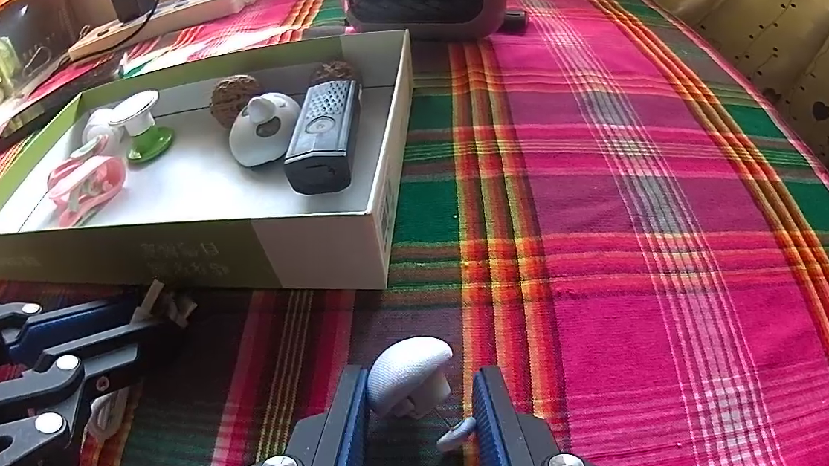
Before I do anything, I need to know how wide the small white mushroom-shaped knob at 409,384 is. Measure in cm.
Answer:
~2.0 centimetres
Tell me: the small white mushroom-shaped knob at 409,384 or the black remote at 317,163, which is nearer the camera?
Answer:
the small white mushroom-shaped knob
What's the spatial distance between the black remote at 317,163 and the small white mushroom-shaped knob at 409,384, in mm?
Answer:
~103 millimetres
